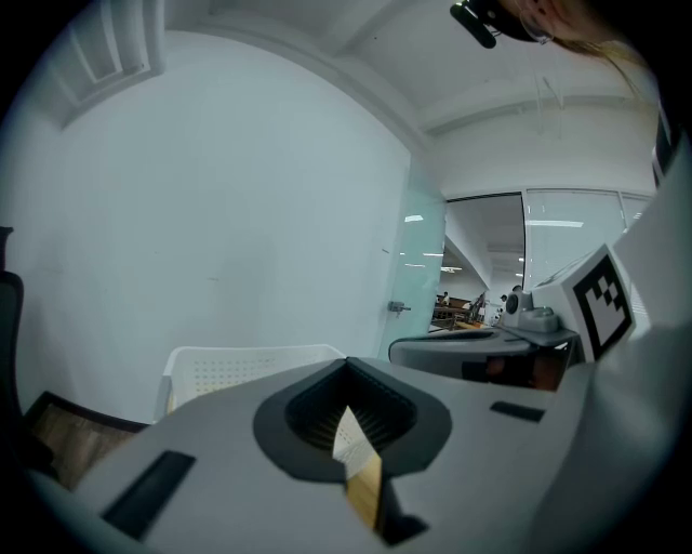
Prompt: What is the distance between the camera and the surface at x=337, y=146 in metres?
Response: About 0.871 meters

Prompt: What is the distance between the camera and the surface at x=296, y=192 in metres?
Response: About 0.776 meters

Prompt: What is the distance between the camera and the surface at x=250, y=193 in metres?
Response: About 0.644 meters

Prompt: What is the distance between the camera and the surface at x=368, y=175 in metres?
Response: About 1.043 meters

